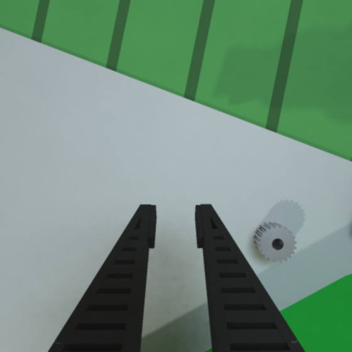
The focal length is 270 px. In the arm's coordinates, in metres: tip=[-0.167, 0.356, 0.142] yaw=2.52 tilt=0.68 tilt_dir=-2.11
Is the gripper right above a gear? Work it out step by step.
Gear: pixel (279, 245)
Going straight down, the gripper lands at: (182, 200)
Gap right in the image ≈ 0.061 m
Gap up in the image ≈ -0.028 m
Image right, in the arm's axes = (cos(yaw), sin(yaw)) = (cos(2.52), sin(2.52)) = (-0.813, 0.582)
Image up, in the arm's axes = (-sin(yaw), cos(yaw)) = (-0.582, -0.813)
Move = gap right · image right + gap up · image up = 0.061 · (-0.813, 0.582) + (-0.028) · (-0.582, -0.813) = (-0.033, 0.058) m
New position = tip + move = (-0.167, 0.356) + (-0.033, 0.058) = (-0.200, 0.414) m
Distance to move = √((-0.033)² + 0.058²) = 0.067 m
Lined up (within 0.02 m)? 0.067 ≥ 0.02, so no
